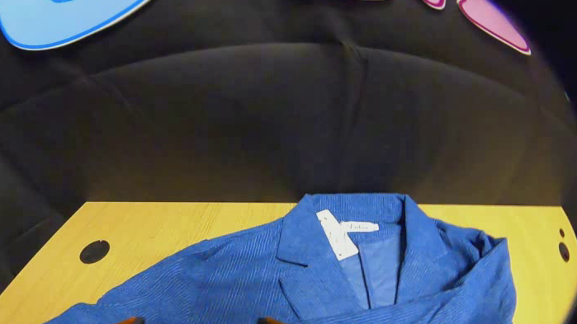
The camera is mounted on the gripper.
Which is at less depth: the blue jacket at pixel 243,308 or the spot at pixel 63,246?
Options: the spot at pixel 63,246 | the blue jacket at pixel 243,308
the blue jacket at pixel 243,308
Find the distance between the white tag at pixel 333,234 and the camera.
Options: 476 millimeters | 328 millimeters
328 millimeters
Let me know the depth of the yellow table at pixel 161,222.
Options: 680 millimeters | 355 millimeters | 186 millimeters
355 millimeters
